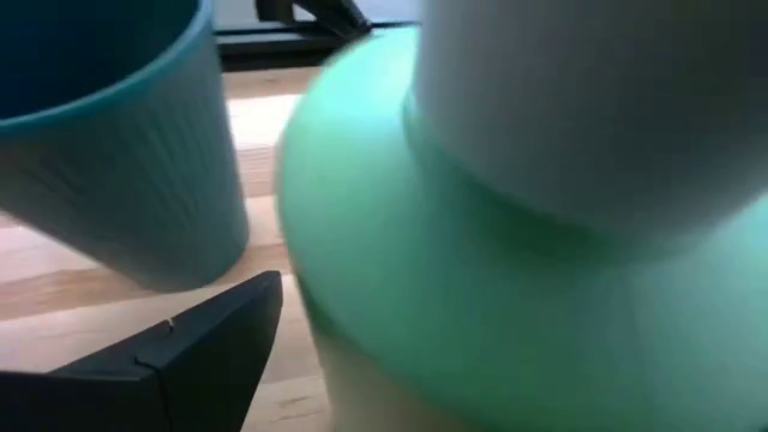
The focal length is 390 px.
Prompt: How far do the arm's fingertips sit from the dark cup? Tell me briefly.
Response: The gap is 8.2 centimetres.

